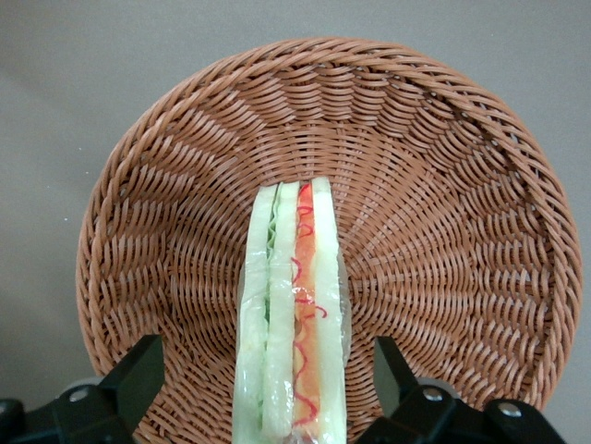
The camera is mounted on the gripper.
### distance from camera to the point at (136,424)? [centimeters]
I'd say 12.3 cm.

### Using depth, how far is the sandwich at (293,314) from the point at (412,209)? [centimeters]
The distance is about 11.7 cm.

### distance camera the sandwich at (293,314)
[centimeters]
Looks like 17.1 cm.

### Is the point at (255,85) nearer than 30 cm to the camera or not? Yes or no?
Yes.

### Let me know the depth of the point at (514,328). [centimeters]
22.5 cm, roughly.

### Let me know the depth of the point at (405,133). [centimeters]
Maybe 23.1 cm.

